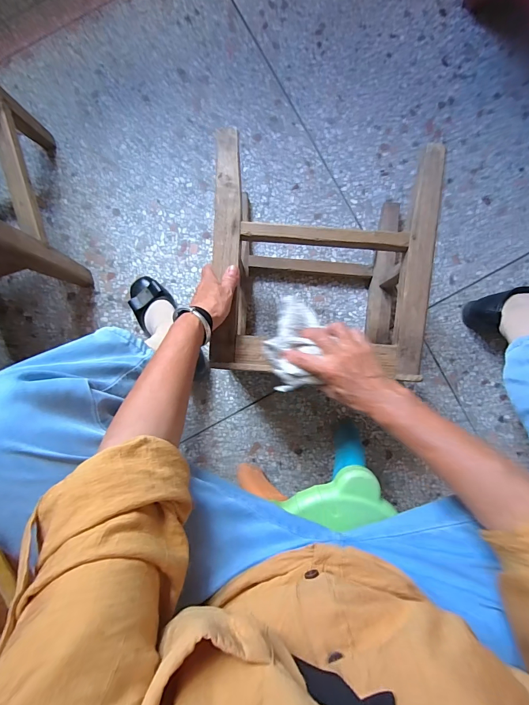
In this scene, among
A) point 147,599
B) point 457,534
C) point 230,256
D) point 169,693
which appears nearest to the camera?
point 169,693

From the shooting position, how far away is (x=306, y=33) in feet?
2.36

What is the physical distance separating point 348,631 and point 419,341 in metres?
0.37

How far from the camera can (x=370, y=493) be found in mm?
465

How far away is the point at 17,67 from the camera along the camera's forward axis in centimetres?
72.9

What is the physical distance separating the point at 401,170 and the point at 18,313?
838mm

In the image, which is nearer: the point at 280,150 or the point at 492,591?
the point at 492,591

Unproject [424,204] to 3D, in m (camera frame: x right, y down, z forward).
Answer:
(0.225, -0.208, 0.487)

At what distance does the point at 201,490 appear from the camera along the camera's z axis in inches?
14.12

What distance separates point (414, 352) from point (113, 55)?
2.797 ft

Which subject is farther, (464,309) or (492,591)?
(464,309)

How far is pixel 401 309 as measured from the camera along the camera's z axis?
0.50 metres

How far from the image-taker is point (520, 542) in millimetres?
284

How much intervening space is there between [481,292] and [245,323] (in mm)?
479

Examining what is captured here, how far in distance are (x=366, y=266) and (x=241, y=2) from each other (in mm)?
618

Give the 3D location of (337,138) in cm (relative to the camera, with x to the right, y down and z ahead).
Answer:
(15.1, -44.0, 71.2)

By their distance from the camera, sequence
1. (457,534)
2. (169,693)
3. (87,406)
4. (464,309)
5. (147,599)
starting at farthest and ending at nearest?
(464,309) → (457,534) → (87,406) → (147,599) → (169,693)

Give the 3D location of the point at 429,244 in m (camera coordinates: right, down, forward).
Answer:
(0.233, -0.153, 0.491)

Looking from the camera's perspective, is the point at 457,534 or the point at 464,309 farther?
the point at 464,309

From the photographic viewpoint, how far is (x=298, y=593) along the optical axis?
0.28m

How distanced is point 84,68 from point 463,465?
38.87 inches

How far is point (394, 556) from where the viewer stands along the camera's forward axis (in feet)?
1.23

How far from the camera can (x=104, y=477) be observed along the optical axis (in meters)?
0.26
